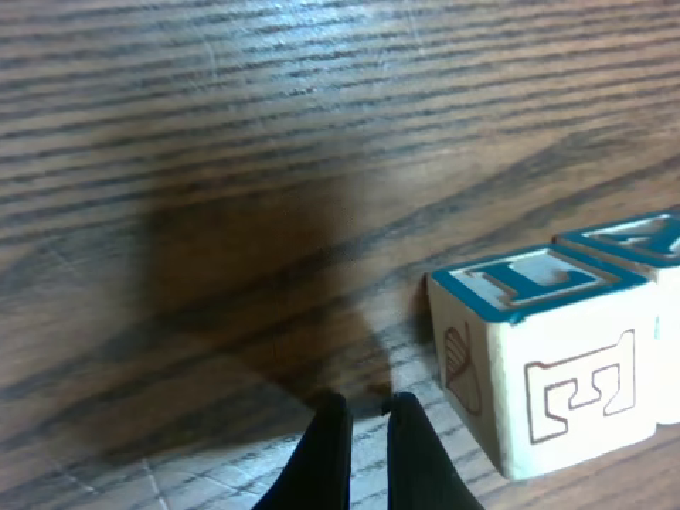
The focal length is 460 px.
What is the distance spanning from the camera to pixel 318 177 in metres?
0.087

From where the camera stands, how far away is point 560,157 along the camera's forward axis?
0.310ft

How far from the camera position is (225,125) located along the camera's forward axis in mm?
83

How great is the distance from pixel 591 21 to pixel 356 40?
1.91 inches

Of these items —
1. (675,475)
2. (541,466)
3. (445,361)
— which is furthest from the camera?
(675,475)

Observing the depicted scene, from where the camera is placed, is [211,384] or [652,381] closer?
[652,381]

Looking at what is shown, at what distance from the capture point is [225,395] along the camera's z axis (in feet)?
0.309

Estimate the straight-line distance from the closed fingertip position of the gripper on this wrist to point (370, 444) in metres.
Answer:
0.012

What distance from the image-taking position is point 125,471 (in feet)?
0.310

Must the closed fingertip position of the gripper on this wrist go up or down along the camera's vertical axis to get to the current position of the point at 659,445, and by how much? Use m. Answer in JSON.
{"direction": "down", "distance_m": 0.017}

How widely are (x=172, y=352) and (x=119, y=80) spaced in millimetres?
50

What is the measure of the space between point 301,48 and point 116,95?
0.032 metres

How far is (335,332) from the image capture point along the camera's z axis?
9.5cm

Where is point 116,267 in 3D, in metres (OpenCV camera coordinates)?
(-0.040, 0.002, 0.085)

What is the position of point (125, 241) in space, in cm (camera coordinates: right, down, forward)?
(-3.8, -0.2, 8.4)

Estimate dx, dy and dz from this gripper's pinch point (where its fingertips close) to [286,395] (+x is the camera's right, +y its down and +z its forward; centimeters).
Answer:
(-1.5, -0.5, 0.1)

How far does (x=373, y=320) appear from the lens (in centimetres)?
9.6

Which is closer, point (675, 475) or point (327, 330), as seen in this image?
point (327, 330)

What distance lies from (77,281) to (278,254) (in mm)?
36

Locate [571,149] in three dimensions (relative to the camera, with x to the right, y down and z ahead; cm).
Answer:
(4.9, -2.2, 9.4)

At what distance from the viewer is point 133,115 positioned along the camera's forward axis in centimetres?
8.0

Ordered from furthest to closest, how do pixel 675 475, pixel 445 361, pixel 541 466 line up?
pixel 675 475 > pixel 445 361 > pixel 541 466

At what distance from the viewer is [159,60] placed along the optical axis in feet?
0.258

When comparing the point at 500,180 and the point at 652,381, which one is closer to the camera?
the point at 652,381

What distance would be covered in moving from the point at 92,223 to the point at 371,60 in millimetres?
58

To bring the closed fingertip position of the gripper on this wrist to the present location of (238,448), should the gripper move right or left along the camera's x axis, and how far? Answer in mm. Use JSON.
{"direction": "left", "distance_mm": 25}

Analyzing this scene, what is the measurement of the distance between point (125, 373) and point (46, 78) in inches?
2.10
